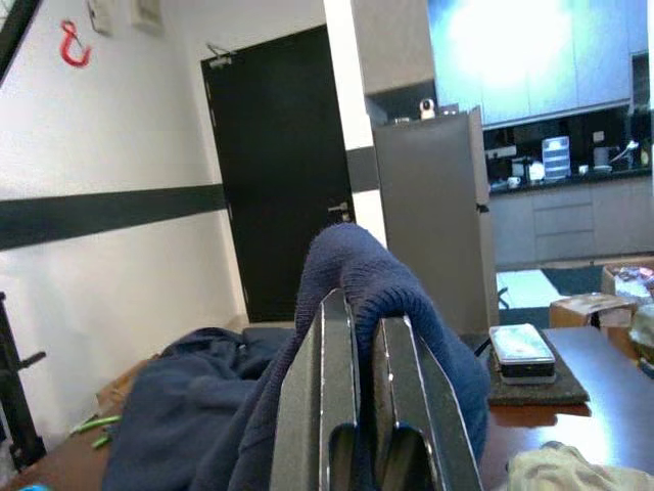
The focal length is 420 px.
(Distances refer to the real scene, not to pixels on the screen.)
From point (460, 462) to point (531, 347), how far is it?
2.775ft

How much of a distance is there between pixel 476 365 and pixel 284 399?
66 millimetres

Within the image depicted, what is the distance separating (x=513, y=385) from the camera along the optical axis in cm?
76.3

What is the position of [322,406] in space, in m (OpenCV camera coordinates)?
(-0.001, 0.028, 0.071)

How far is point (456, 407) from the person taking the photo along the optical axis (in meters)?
0.072

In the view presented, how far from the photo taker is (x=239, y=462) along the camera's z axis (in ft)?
0.391

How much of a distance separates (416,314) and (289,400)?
0.108 feet

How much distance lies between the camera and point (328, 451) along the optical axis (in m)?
0.066

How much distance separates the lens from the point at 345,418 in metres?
0.069

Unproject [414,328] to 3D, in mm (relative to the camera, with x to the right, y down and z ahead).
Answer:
(18, 18, 87)

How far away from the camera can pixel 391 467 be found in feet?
0.224

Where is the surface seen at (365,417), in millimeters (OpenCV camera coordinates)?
(7, 33, 79)

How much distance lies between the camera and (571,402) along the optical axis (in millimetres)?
715

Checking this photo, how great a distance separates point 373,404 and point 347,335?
1.5 cm

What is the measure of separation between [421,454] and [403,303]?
0.103 ft

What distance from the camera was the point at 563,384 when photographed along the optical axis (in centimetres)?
75.3

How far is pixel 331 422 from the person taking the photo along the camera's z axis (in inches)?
2.70
